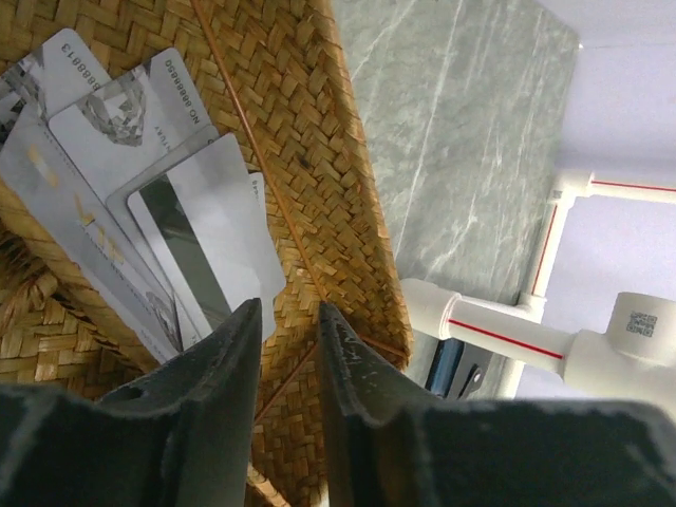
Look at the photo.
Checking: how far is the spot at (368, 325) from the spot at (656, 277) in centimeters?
53.0 centimeters
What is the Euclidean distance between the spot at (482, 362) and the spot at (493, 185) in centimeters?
18.3 centimeters
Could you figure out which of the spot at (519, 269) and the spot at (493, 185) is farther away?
The spot at (519, 269)
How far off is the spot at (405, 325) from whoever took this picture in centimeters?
22.8 centimeters
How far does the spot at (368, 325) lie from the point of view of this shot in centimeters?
25.6 centimeters
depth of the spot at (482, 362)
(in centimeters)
48.5 centimeters
